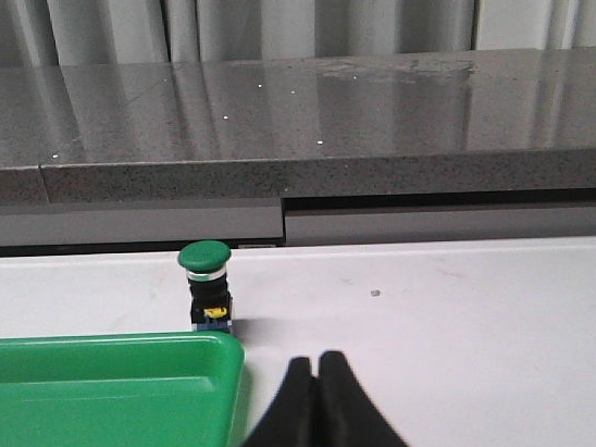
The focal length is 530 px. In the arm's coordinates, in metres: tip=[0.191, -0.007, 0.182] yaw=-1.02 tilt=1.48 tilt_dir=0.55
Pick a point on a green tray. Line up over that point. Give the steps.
Green tray: at (99, 350)
Spot straight below the gripper: below the image
Offset right in the image: about -0.164 m
Offset up in the image: about 0.223 m
Image right, in the arm's axes = (cos(yaw), sin(yaw)) = (cos(-1.02), sin(-1.02)) = (0.523, -0.852)
Image up, in the arm's axes = (-sin(yaw), cos(yaw)) = (0.852, 0.523)
Move = offset right * image right + offset up * image up = -0.164 * (0.523, -0.852) + 0.223 * (0.852, 0.523) = (0.104, 0.256) m
Target = tip + move = (0.191, -0.007) + (0.104, 0.256) = (0.295, 0.249) m
Distance to move = sqrt(0.104^2 + 0.256^2) = 0.276 m
Lined up before the move (within 0.02 m)? 0.276 >= 0.02, so no
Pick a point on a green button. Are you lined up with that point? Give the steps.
Green button: at (206, 285)
Spot straight below the gripper: below the image
Offset right in the image: about -0.088 m
Offset up in the image: about 0.249 m
Image right, in the arm's axes = (cos(yaw), sin(yaw)) = (cos(-1.02), sin(-1.02)) = (0.523, -0.852)
Image up, in the arm's axes = (-sin(yaw), cos(yaw)) = (0.852, 0.523)
Move = offset right * image right + offset up * image up = -0.088 * (0.523, -0.852) + 0.249 * (0.852, 0.523) = (0.166, 0.205) m
Target = tip + move = (0.191, -0.007) + (0.166, 0.205) = (0.357, 0.198) m
Distance to move = sqrt(0.166^2 + 0.205^2) = 0.264 m
Lined up (within 0.02 m)? 0.264 >= 0.02, so no
